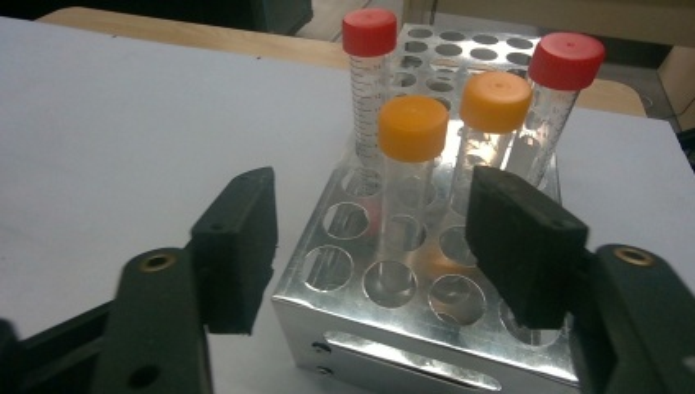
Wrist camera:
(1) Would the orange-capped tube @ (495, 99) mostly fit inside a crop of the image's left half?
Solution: No
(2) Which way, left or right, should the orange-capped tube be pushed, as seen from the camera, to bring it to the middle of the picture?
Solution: Left
